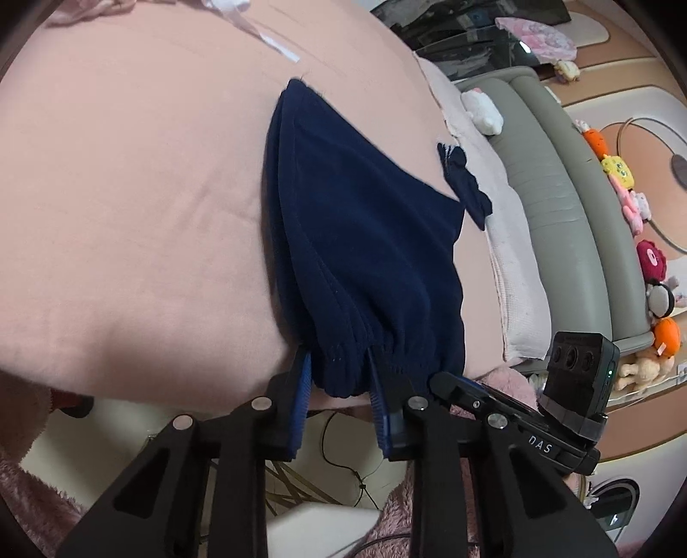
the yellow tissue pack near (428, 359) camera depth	no yellow tissue pack in view
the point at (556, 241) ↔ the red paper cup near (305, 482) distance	red paper cup not found
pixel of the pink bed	(129, 193)
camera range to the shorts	17.7cm
